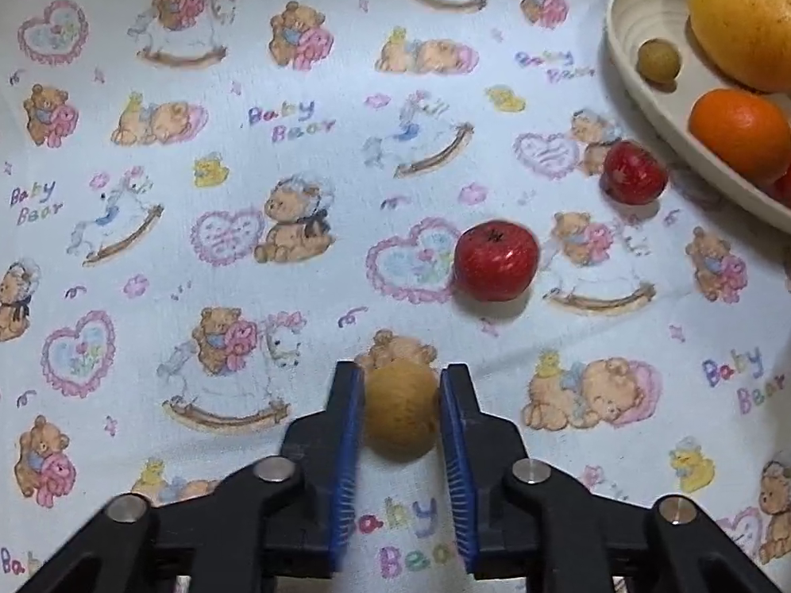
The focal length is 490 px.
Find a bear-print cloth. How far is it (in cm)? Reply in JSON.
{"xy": [189, 138], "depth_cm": 20.0}
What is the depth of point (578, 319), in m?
0.15
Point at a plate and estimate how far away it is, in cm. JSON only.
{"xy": [643, 9], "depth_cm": 22.5}
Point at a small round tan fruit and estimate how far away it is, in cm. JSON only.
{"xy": [657, 56], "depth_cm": 19.5}
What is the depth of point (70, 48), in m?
0.17
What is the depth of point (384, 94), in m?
0.21
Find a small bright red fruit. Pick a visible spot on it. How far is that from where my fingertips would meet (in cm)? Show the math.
Where the fingertips would meet: pixel (394, 378), depth ≈ 13.1 cm
Small bright red fruit: pixel (498, 253), depth ≈ 14.4 cm
Forward = object depth − fingertip depth = 14.4 − 13.1 = 1.3 cm
Right of the fingertips ≈ 3.1 cm
Down from the fingertips ≈ -3.4 cm
Total distance = √(forward² + right² + down²) = √(1.3² + 3.1² + (-3.4)²) = 4.8 cm
